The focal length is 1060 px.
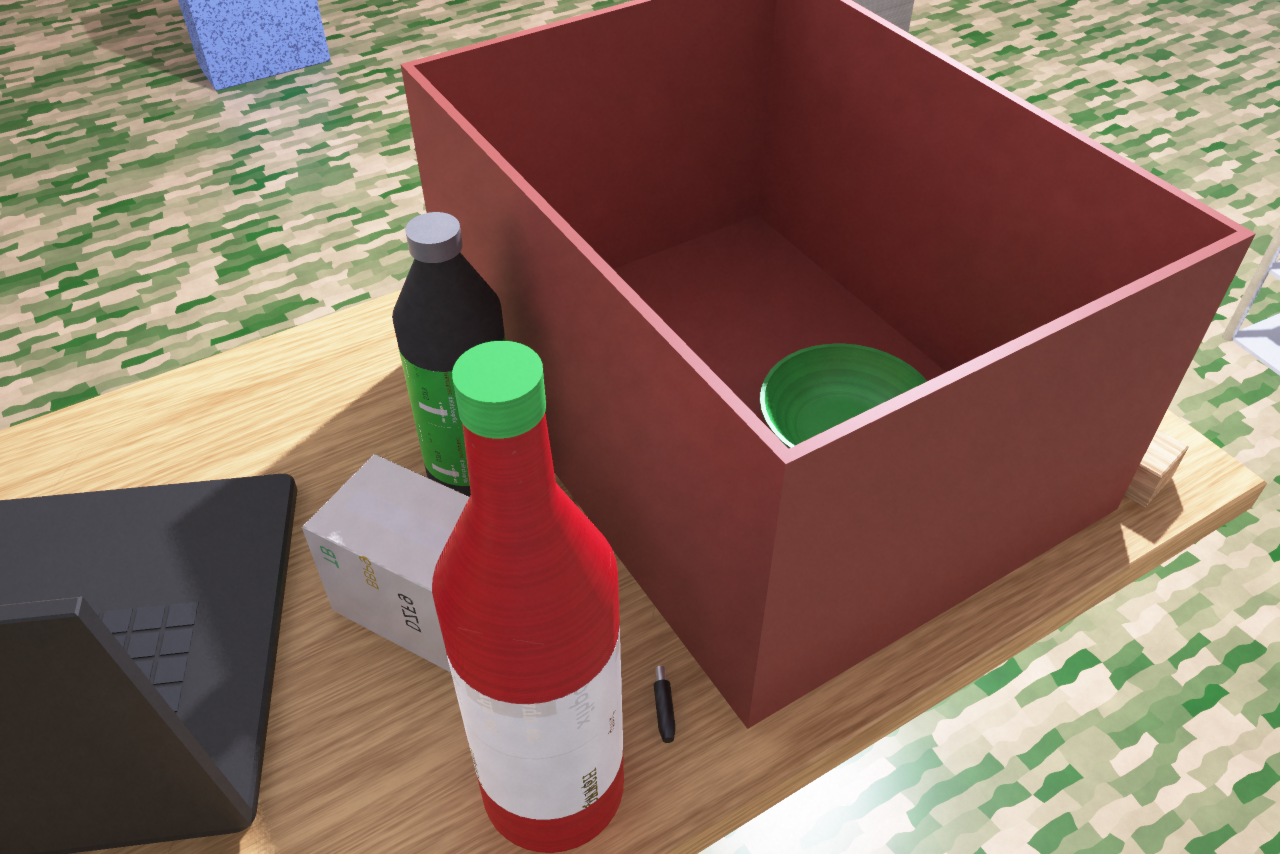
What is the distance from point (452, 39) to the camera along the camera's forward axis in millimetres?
2773

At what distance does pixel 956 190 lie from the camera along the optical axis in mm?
705

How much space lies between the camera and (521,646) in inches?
15.98

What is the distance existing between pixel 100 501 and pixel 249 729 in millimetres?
213

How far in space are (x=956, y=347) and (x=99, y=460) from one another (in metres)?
0.608

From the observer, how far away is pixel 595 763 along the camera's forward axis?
493 millimetres

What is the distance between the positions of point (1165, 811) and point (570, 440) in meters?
1.071

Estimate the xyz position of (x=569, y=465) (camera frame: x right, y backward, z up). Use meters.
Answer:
(-0.046, -0.686, -0.025)

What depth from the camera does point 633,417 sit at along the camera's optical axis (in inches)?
21.91

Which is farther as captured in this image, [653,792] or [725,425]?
[653,792]

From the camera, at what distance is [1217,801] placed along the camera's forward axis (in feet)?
4.369

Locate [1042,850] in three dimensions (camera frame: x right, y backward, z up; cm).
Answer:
(49.0, -128.9, -51.6)

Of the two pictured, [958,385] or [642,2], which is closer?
[958,385]

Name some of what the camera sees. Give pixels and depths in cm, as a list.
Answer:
- plug (664,706): 58.8 cm

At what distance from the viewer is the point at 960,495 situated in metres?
0.546

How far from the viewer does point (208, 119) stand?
249.3cm

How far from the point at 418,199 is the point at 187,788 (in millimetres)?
1900

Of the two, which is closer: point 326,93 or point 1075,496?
point 1075,496
